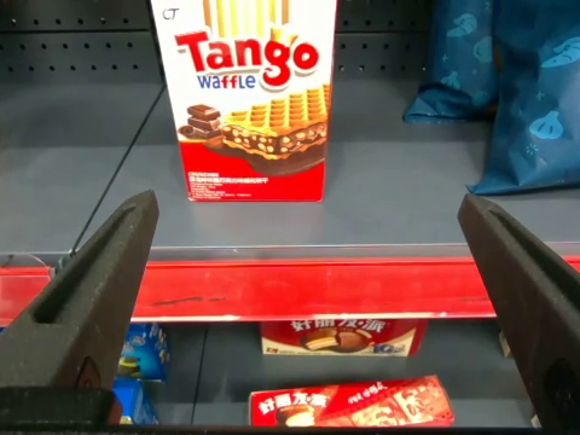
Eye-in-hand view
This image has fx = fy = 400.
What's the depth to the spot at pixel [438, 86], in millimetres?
approx. 401 millimetres

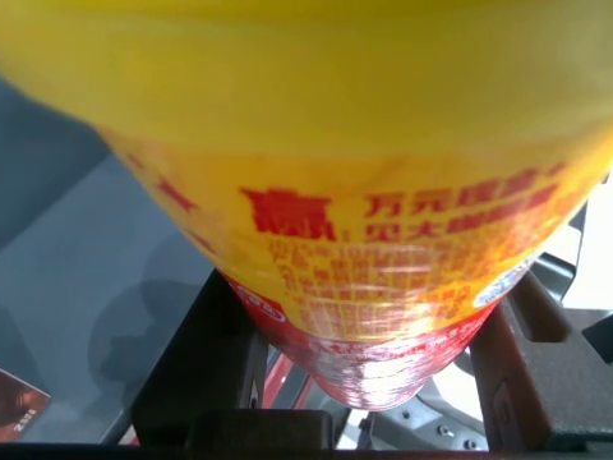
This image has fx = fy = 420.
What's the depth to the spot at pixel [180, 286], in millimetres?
approx. 274 millimetres

